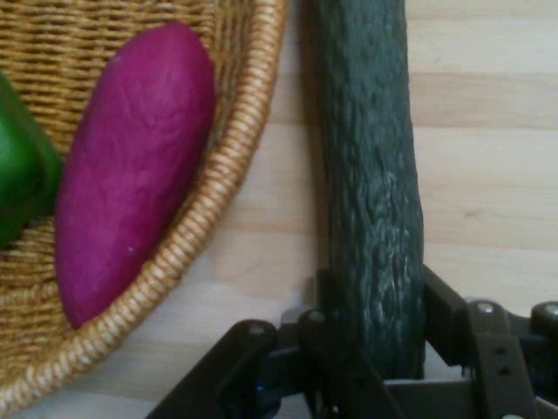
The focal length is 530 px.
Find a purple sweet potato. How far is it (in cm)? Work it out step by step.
Location: (132, 175)
Endpoints: (67, 316), (189, 28)
Size in pixels = sqrt((189 - 67)**2 + (316 - 28)**2) = 313 px
True size ~ 11.3 cm
Depth = focal length * true size / size in pixels = 530 * 11.3 / 313 = 19.1 cm
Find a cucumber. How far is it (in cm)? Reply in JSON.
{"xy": [370, 175], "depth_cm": 16.7}
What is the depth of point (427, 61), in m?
0.22
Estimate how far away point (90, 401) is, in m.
0.22
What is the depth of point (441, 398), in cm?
10.6
